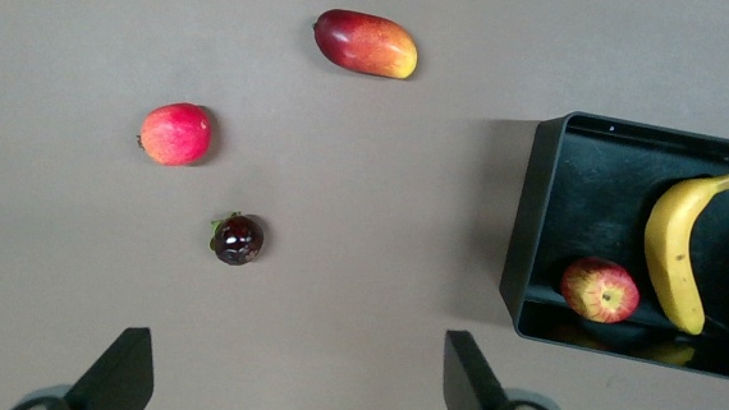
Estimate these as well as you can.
Along the line the hand is pointing, how far ahead of the fingertips does the whole plain red fruit near (175,132) lie (mm)? Reply in plain English.
Answer:
Moving straight along its axis, the tool tip reaches the level of the whole plain red fruit near (175,132) after 402 mm.
I'm trying to aim at the whole plain red fruit near (175,132) — tell me the sideways and up/down shift. In mm, please. Reply in plain English.
Answer:
In the plane normal to the approach direction, the tool must move to align with the whole plain red fruit near (175,132) by 163 mm left and 69 mm up.
